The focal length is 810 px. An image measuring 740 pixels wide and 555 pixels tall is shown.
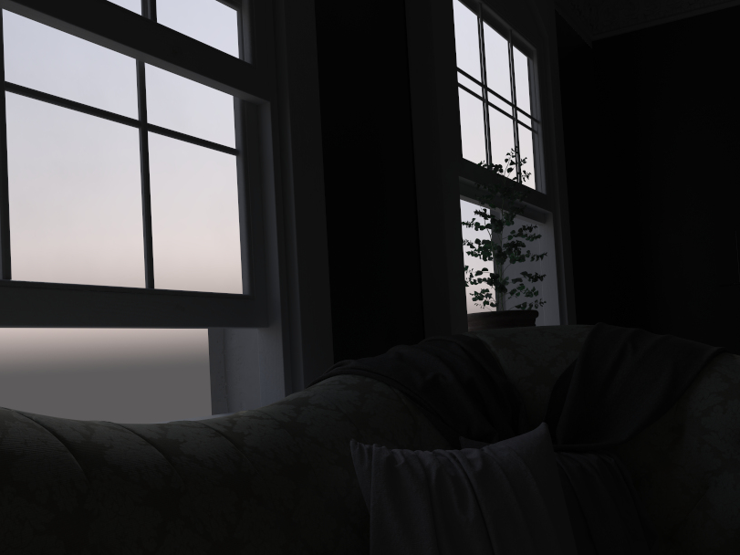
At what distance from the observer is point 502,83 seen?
4.52 m

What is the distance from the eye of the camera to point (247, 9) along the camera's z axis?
2592 millimetres

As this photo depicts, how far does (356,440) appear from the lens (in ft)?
6.06

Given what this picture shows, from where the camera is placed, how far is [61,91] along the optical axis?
203 centimetres

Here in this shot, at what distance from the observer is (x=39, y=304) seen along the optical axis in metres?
1.88

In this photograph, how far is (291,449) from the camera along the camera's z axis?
1.69 metres

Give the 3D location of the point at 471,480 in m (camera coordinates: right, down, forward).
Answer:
(0.21, 0.42, 1.66)

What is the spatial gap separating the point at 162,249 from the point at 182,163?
0.90ft

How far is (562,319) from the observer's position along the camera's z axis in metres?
4.97

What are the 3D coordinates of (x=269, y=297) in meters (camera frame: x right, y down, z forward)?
(-0.32, 0.06, 2.58)

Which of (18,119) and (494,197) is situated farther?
(494,197)

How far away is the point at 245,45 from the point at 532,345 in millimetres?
1288

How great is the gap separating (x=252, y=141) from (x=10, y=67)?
829 mm

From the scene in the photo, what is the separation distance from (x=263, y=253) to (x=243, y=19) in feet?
2.40

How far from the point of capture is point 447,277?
356 cm

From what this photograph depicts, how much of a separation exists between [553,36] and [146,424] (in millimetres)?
4429

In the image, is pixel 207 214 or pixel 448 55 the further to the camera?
pixel 448 55

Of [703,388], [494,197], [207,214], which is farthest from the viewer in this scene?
[494,197]

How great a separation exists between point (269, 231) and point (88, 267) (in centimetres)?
69

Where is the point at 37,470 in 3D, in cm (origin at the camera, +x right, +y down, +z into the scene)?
(-46, 27, 112)

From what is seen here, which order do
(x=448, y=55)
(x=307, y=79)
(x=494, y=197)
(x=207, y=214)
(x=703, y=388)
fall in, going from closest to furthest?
(x=703, y=388), (x=207, y=214), (x=307, y=79), (x=448, y=55), (x=494, y=197)

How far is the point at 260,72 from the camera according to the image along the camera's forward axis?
260 centimetres

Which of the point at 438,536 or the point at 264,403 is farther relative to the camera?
the point at 264,403
